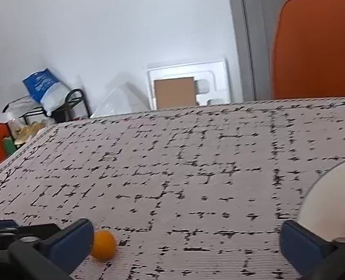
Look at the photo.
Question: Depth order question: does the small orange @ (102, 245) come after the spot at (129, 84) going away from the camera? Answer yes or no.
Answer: No

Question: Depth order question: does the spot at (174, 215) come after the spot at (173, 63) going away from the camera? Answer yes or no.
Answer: No

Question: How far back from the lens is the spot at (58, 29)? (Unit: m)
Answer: 1.77 m

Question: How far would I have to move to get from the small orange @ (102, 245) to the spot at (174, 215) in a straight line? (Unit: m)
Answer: 0.07 m

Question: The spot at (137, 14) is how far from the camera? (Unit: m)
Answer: 1.62 m

